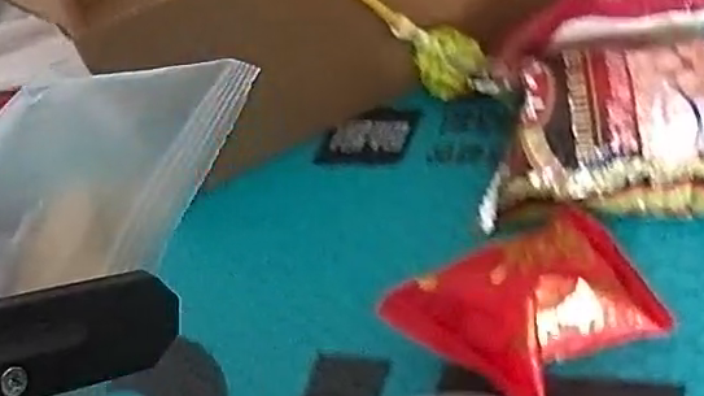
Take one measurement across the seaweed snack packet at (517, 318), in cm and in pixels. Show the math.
Physical size ≈ 5.8 cm
Edge pixels: (449, 360), (624, 255)
Size in pixels = sqrt((624 - 449)^2 + (360 - 255)^2) = 204 px
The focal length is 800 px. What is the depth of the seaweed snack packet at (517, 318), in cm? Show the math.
Distance from the camera = focal length * physical size / size in pixels = 800 * 5.8 / 204 = 22.7 cm
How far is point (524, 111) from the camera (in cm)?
24.1
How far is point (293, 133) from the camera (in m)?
0.315
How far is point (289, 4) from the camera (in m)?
0.270
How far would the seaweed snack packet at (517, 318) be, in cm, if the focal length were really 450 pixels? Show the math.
Distance from the camera = focal length * physical size / size in pixels = 450 * 5.8 / 204 = 12.8 cm
